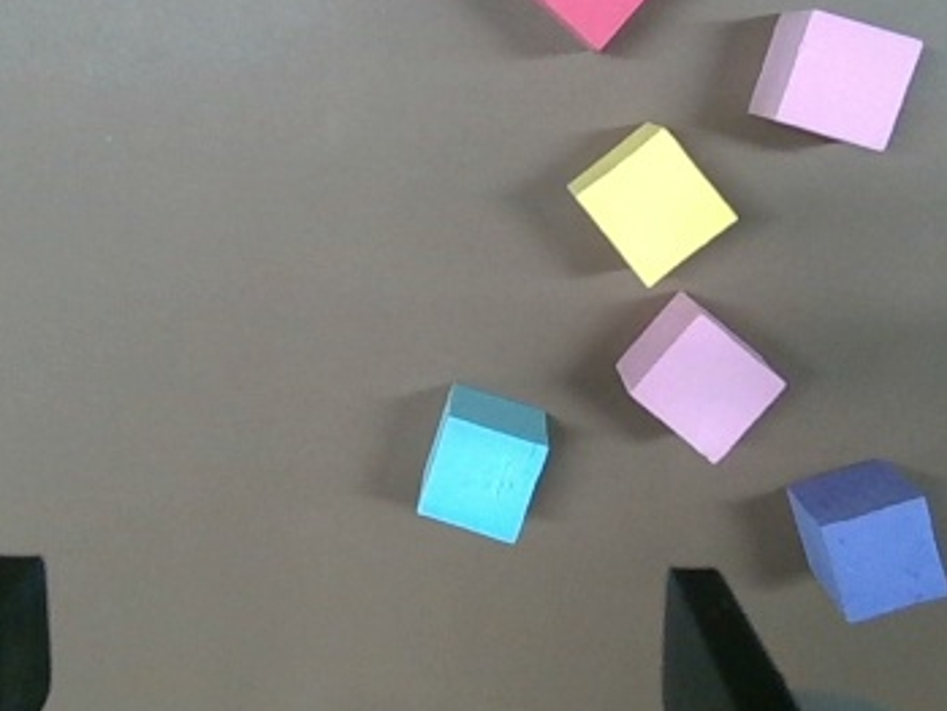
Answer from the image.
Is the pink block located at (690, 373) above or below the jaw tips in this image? above
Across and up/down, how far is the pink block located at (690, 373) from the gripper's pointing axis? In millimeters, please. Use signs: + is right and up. [+155, -55]
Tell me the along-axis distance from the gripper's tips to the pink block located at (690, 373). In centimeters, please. 40.5
